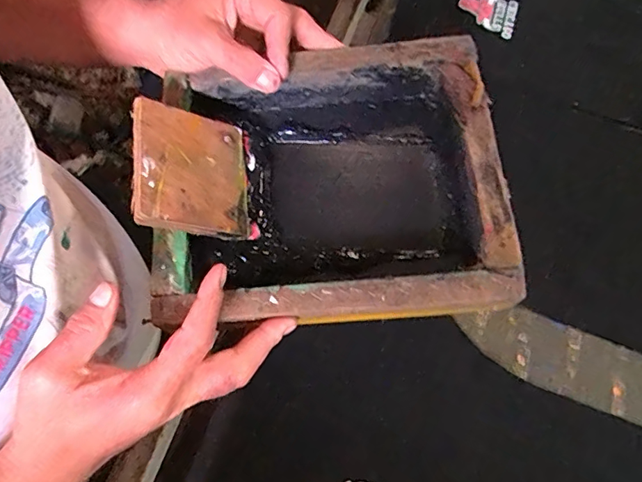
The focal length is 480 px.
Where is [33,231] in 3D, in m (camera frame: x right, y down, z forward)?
(-0.193, -0.006, 0.315)

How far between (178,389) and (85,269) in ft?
0.433

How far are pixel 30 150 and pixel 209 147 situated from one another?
0.421ft

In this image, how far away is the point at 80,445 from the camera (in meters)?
0.280

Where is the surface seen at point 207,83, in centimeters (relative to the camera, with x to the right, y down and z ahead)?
(-9.9, -13.7, 41.7)

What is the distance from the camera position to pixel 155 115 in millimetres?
362

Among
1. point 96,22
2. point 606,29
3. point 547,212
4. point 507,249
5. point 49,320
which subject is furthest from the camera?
point 606,29

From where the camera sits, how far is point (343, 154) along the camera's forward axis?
442 mm

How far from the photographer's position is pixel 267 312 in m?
0.348

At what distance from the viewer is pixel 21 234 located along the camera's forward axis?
311mm

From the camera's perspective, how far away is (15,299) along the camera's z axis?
11.98 inches

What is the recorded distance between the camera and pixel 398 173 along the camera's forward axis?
1.434ft

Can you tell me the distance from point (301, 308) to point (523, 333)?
0.297 meters

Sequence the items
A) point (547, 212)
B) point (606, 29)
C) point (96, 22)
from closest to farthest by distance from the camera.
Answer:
point (96, 22) → point (547, 212) → point (606, 29)

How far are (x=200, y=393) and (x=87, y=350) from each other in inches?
3.07

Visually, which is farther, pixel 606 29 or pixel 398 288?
pixel 606 29

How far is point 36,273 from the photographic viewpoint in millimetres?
315

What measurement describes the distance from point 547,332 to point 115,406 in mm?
444

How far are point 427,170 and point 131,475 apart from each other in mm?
383

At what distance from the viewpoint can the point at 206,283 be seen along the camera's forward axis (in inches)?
12.20

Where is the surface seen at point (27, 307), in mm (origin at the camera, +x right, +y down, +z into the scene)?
(-193, 44, 309)

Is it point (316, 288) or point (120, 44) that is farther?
point (120, 44)
